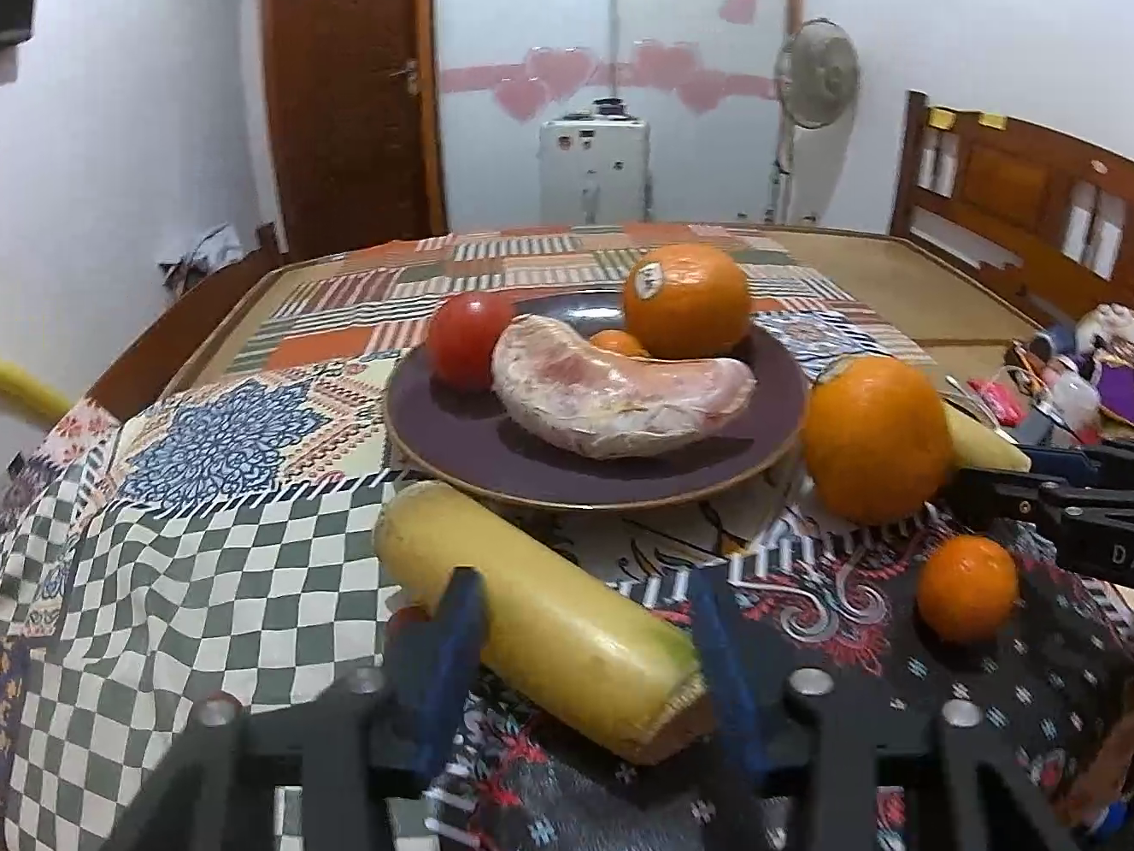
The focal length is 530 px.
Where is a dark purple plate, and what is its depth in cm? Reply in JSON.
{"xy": [505, 462], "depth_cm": 20.4}
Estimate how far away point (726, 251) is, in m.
1.121
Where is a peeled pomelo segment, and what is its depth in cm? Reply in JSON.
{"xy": [616, 399], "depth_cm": 19.6}
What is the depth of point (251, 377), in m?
0.305
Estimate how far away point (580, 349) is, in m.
0.213
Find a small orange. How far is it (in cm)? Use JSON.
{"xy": [966, 586], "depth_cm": 12.9}
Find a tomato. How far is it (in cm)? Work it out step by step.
Location: (468, 338)
Endpoints: (449, 387), (480, 292)
Size in the image = √((480 − 449)² + (387 − 292)²) = 100 px
Real size ≈ 4.7 cm
Depth = focal length × real size / size in the image = 530 × 4.7 / 100 = 24.9 cm
